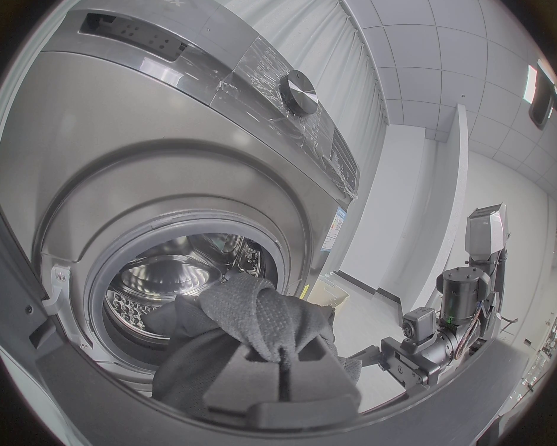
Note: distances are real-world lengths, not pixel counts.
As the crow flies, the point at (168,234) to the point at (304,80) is 23.3 cm.
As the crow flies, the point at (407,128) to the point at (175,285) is 357.9 cm.
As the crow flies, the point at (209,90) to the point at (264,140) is 7.5 cm.
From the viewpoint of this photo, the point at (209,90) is 10.0 cm away.
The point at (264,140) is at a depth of 15.5 cm.
